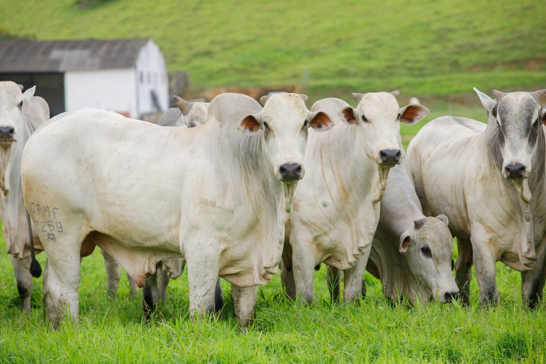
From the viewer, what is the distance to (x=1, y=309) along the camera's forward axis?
13.2 meters

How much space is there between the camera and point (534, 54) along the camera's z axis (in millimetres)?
71312

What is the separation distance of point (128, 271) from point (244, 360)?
244cm

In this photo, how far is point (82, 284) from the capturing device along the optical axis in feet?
50.3

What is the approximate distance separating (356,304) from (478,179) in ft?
5.47

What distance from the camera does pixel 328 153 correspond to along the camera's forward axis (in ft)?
40.1

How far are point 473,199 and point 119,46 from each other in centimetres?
5415

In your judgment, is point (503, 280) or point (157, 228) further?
point (503, 280)

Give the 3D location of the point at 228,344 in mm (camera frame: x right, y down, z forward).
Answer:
(-311, 1129, 8930)

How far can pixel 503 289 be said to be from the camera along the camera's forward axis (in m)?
14.3

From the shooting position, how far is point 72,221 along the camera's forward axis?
34.9 feet

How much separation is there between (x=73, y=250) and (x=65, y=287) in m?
0.35

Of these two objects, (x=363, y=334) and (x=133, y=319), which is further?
(x=133, y=319)

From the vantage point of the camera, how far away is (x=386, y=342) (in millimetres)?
9273

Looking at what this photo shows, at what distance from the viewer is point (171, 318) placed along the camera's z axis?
35.0 feet

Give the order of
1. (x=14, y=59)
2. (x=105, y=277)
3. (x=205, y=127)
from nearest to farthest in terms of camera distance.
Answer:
(x=205, y=127) → (x=105, y=277) → (x=14, y=59)

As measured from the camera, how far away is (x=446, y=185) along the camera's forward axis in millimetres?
13523

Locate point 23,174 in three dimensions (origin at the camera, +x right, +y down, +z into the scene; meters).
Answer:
(-2.11, -0.06, 10.81)

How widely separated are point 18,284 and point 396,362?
221 inches

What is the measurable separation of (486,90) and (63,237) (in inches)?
2062

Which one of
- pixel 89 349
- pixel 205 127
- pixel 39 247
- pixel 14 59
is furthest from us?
pixel 14 59

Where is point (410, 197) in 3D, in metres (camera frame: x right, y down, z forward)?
(1.39, 0.15, 12.91)

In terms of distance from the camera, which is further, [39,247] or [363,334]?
[39,247]
